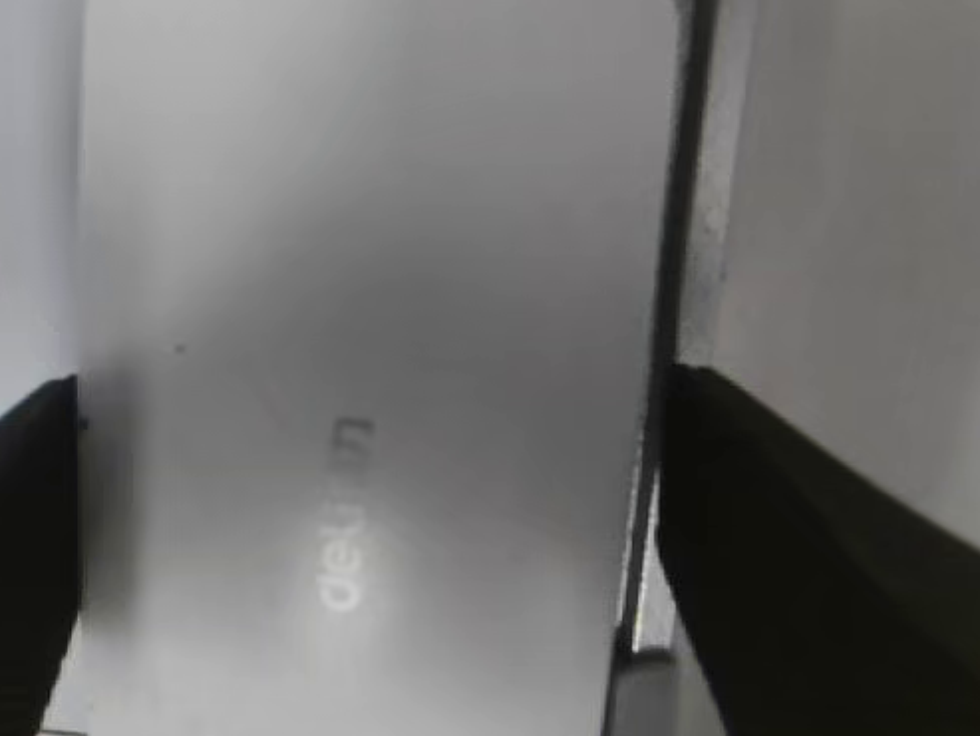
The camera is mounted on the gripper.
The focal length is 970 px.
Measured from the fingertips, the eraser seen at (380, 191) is 0.035 metres away.
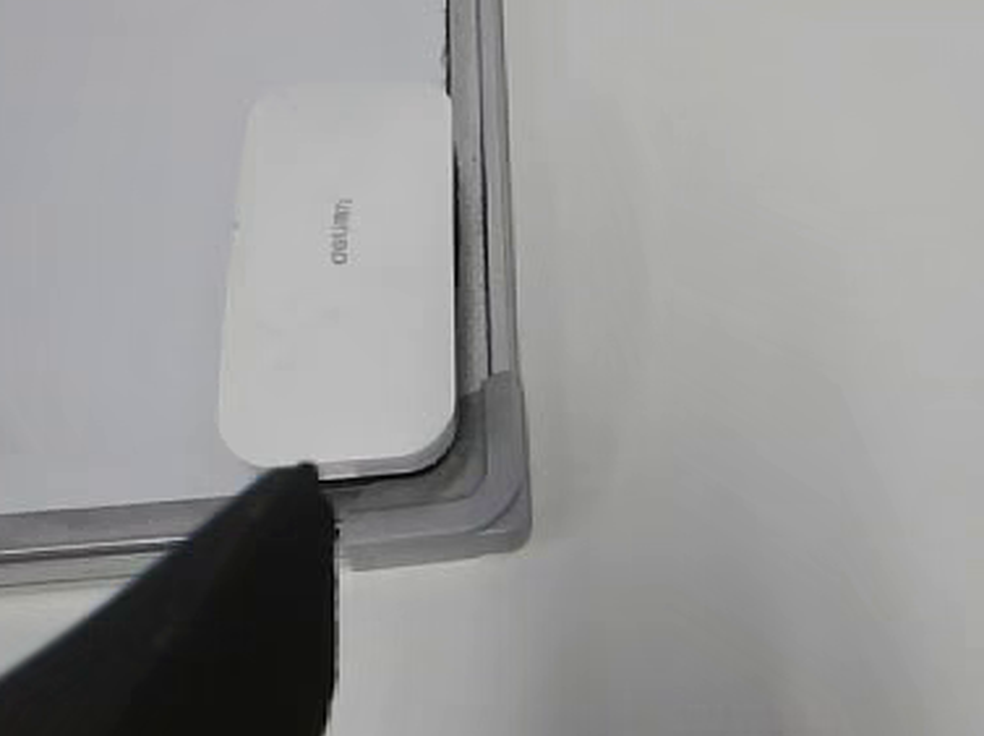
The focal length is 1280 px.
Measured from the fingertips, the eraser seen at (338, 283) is 0.250 metres away.
